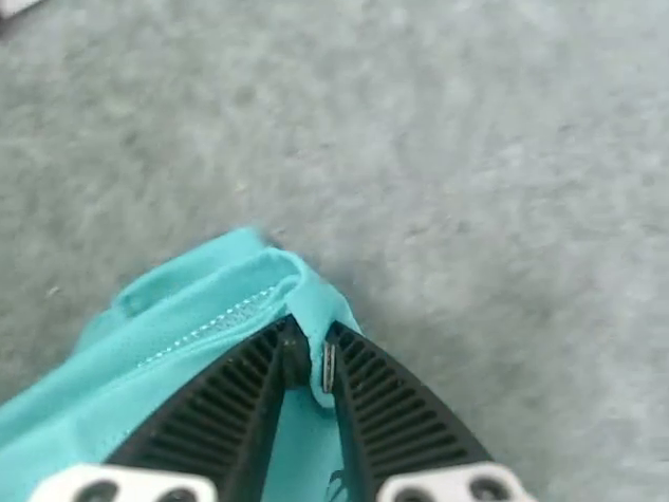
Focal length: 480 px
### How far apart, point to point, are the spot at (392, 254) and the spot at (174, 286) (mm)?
Just about 71 millimeters.

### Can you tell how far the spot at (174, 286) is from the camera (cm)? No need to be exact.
It's 14 centimeters away.

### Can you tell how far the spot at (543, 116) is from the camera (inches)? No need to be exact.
It's roughly 7 inches from the lens.

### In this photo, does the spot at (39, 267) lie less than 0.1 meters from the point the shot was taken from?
No

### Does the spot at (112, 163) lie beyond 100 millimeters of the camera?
Yes

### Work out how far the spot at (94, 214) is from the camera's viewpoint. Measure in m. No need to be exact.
Somewhere near 0.15 meters.

